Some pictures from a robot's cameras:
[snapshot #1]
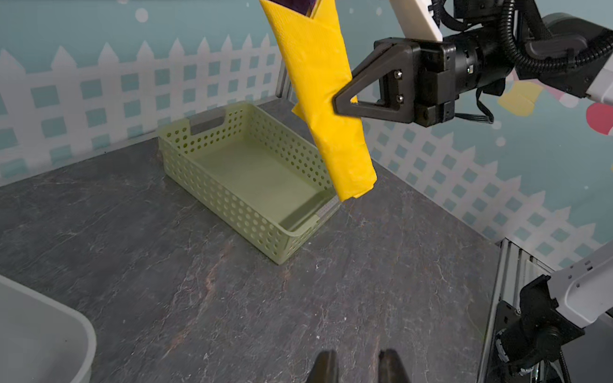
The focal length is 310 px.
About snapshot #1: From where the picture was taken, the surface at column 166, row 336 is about 41.7 cm away.
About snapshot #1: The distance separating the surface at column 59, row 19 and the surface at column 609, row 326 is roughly 112.4 cm.
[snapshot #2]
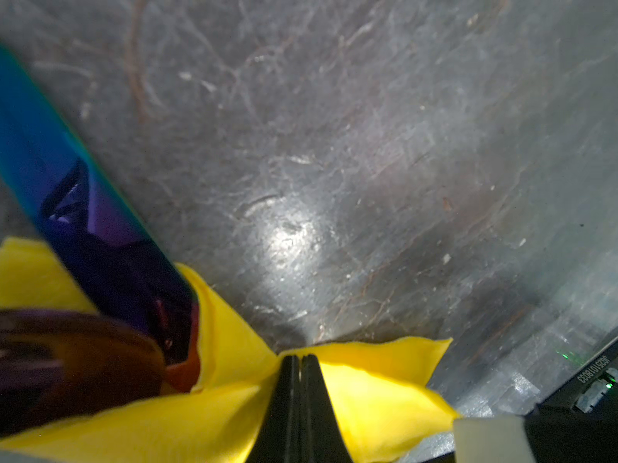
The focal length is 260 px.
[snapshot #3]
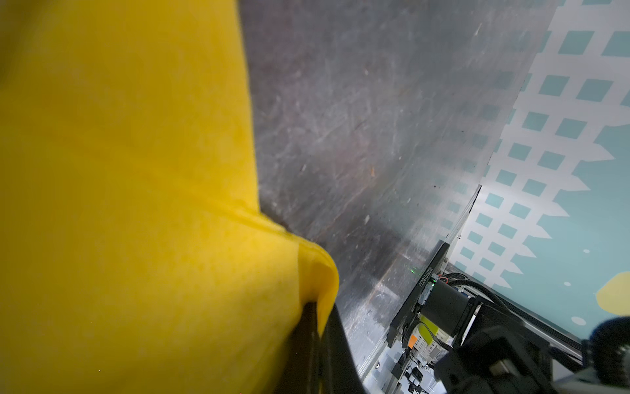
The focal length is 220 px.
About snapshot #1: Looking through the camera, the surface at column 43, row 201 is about 51.1 cm away.
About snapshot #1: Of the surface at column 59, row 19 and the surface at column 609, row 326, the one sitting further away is the surface at column 609, row 326.
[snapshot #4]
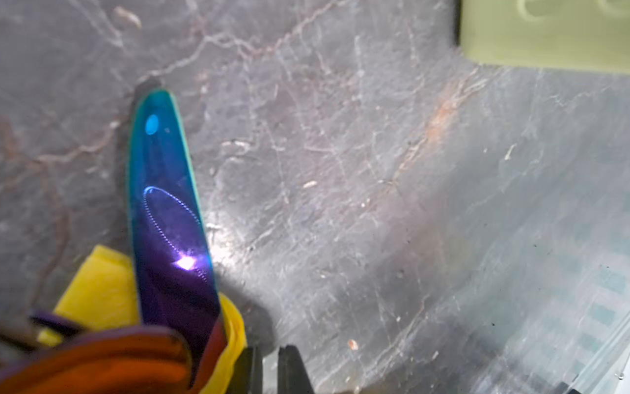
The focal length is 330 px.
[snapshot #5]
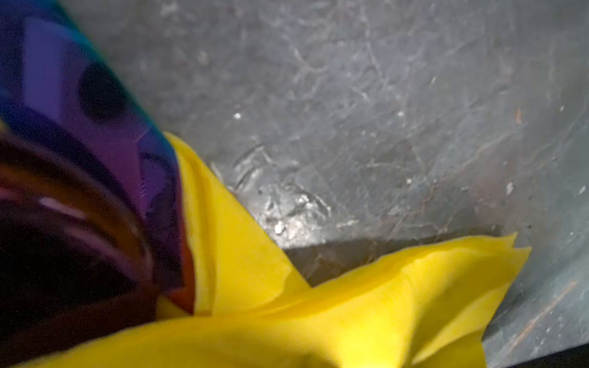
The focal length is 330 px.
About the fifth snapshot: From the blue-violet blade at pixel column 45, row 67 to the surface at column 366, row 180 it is 6.8 cm.
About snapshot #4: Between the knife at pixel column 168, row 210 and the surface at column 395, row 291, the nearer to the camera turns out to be the knife at pixel column 168, row 210.
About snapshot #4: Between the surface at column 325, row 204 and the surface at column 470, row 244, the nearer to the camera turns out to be the surface at column 325, row 204.
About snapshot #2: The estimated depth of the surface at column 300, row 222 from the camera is 7.7 cm.
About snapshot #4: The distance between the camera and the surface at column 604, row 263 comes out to 31.8 cm.
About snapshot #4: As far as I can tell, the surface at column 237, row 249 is 8.3 cm from the camera.
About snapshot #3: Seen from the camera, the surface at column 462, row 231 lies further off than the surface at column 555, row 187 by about 17.5 cm.
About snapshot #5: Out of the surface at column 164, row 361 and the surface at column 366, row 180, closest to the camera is the surface at column 164, row 361.
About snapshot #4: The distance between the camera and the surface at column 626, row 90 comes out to 21.6 cm.
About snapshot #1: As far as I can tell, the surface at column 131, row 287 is 45.0 cm from the camera.
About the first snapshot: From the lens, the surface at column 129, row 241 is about 49.7 cm away.
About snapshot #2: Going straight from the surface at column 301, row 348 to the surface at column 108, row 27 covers 9.8 cm.
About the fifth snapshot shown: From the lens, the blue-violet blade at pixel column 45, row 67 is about 5.5 cm away.
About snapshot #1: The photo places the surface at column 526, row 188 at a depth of 65.0 cm.
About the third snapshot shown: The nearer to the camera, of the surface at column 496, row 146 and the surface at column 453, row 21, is the surface at column 453, row 21.
